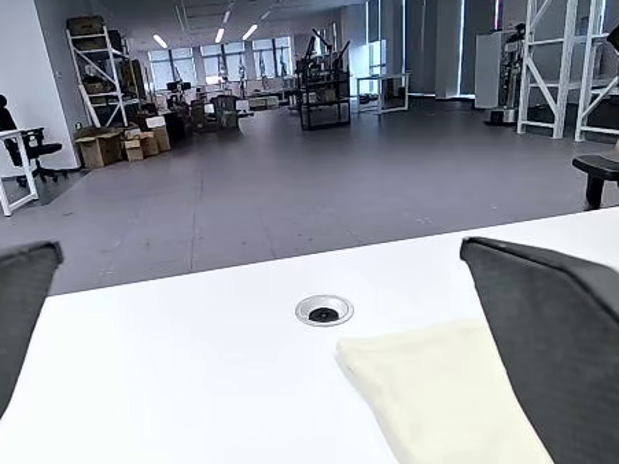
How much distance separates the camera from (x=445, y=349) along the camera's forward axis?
1.284ft

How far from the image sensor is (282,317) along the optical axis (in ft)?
1.53

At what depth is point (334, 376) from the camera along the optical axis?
364 mm

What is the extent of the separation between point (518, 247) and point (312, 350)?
1.125 feet

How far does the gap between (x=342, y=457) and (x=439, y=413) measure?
84 millimetres

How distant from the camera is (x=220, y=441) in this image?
0.30 m

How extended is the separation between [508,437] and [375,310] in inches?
7.74

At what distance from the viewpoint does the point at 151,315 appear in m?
0.49

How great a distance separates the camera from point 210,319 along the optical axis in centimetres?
47.4

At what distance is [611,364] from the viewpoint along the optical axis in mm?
58

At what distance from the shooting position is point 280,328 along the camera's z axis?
44.6 cm

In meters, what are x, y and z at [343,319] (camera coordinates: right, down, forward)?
(0.037, 0.096, 0.455)

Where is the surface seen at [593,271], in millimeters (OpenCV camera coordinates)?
(43, 6, 65)

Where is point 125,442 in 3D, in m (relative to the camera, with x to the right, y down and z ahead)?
(-0.140, 0.160, 0.306)

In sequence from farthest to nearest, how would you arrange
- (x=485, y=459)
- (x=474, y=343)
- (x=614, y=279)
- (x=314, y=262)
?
(x=314, y=262), (x=474, y=343), (x=485, y=459), (x=614, y=279)

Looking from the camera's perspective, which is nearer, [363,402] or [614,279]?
[614,279]

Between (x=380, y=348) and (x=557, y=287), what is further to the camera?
(x=380, y=348)

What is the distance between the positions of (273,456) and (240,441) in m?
0.03

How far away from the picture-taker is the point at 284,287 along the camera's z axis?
536mm

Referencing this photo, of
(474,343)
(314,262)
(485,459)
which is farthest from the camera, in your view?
(314,262)

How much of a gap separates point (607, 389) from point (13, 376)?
0.328 ft

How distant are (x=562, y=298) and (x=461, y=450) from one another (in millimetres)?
262

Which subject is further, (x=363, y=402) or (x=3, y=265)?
(x=363, y=402)
